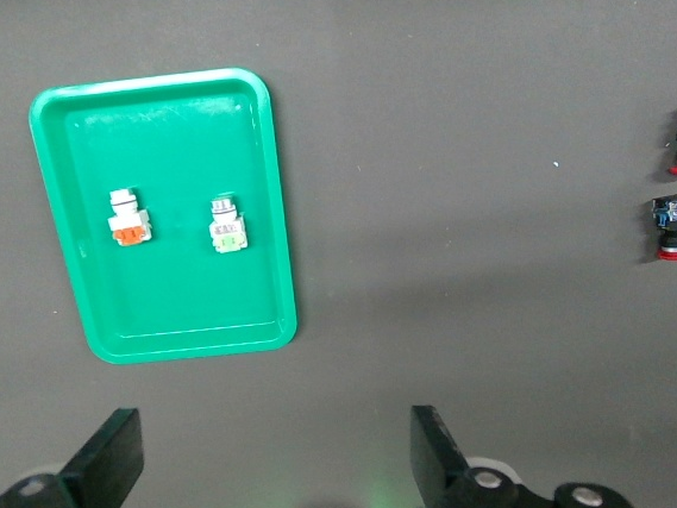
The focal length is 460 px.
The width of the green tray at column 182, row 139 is 26 cm.
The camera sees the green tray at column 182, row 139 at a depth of 53 cm.
